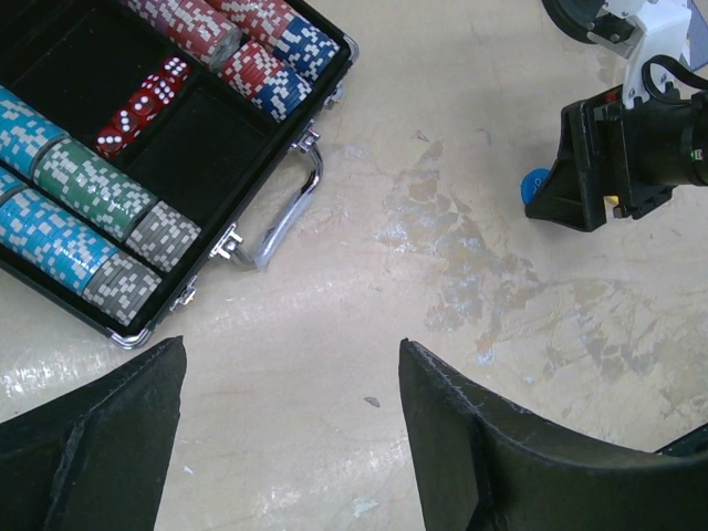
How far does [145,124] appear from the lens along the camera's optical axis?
0.335 metres

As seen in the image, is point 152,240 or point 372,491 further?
point 372,491

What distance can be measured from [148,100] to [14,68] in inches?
3.65

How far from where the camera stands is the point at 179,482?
322 mm

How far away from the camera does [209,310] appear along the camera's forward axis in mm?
349

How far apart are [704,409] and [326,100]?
480 mm

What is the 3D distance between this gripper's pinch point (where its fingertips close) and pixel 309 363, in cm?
22.8

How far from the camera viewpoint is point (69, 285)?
0.284 m

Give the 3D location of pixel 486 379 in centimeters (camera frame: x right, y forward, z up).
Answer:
(11.4, 42.0, -9.9)

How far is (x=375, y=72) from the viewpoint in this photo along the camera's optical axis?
43.6 centimetres

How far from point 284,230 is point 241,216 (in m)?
0.036

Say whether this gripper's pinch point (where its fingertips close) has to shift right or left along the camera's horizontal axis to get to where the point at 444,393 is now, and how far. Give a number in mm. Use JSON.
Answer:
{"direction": "right", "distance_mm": 38}

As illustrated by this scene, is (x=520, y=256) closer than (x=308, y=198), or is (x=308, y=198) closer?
(x=308, y=198)

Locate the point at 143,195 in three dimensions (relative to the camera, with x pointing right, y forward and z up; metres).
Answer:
(-0.139, 0.304, 0.046)

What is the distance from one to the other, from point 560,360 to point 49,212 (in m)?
0.432

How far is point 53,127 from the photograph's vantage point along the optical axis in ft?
0.961

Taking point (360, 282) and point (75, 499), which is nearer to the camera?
point (75, 499)

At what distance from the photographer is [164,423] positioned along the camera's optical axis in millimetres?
120

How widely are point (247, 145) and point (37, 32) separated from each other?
16.3 centimetres

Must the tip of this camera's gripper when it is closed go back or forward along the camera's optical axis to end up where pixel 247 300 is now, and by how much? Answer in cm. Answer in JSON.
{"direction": "forward", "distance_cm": 21.3}

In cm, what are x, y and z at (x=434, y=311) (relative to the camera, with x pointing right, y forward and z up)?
(6.8, 41.4, -3.9)

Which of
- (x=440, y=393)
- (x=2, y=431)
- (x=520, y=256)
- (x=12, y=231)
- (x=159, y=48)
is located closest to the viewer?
(x=2, y=431)

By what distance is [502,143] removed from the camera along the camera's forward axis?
47.1cm

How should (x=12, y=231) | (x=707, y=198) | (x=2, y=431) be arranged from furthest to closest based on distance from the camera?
(x=707, y=198)
(x=12, y=231)
(x=2, y=431)

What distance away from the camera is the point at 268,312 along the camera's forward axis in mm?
364

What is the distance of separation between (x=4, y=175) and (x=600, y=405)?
51.6 centimetres

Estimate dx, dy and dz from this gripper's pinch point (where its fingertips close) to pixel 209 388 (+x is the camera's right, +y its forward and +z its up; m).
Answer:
(-0.086, 0.193, -0.065)
